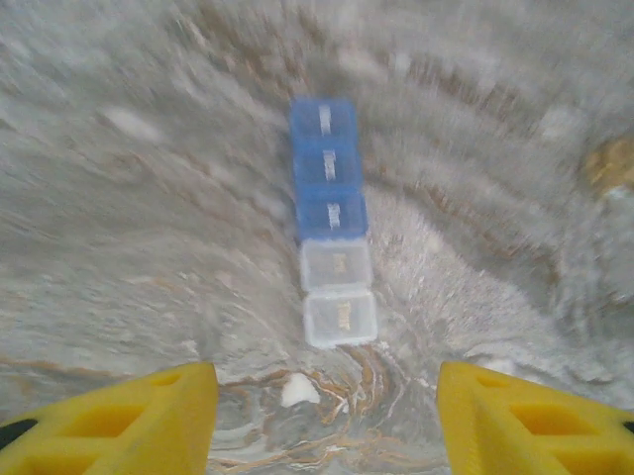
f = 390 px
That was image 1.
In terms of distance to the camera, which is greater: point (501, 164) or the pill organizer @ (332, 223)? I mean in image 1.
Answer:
Point (501, 164).
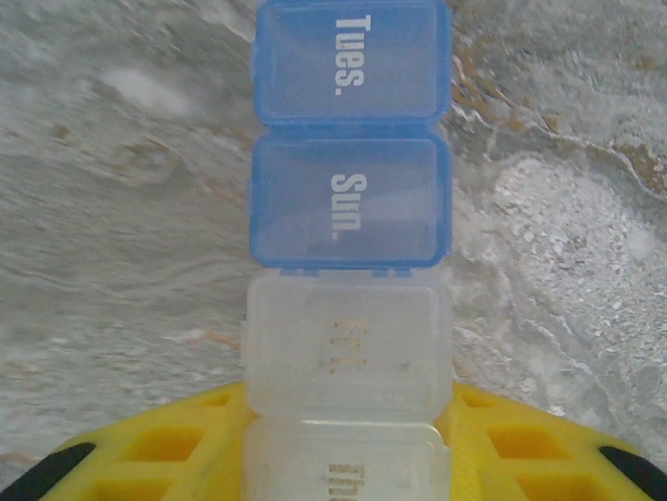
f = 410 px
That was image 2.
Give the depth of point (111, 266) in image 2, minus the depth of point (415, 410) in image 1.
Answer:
-86 millimeters.
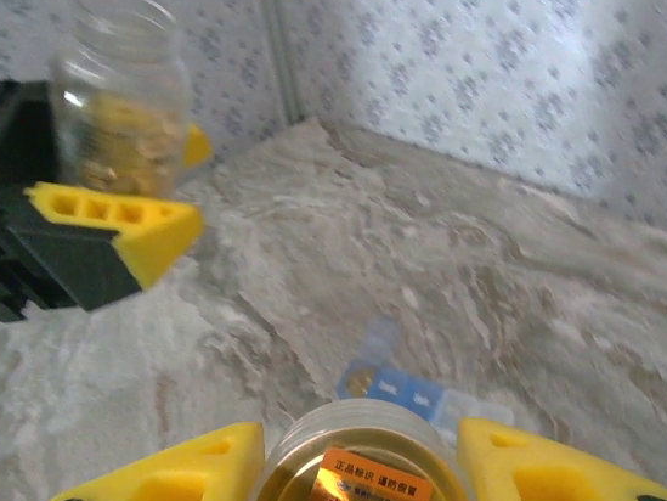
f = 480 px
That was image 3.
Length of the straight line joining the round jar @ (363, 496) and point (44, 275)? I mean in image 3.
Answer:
186 millimeters.
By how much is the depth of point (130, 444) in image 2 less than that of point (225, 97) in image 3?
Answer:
765 millimeters.
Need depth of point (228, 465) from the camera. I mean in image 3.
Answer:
73 millimeters.
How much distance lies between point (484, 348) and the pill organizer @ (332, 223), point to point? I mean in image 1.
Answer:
134 millimeters.
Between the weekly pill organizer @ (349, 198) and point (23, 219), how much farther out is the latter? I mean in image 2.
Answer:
67 millimeters.
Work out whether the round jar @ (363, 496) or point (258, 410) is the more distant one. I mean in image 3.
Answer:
Point (258, 410).
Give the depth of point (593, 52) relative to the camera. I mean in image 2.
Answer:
165 millimeters.
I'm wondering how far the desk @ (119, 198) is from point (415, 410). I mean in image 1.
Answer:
211 millimeters.
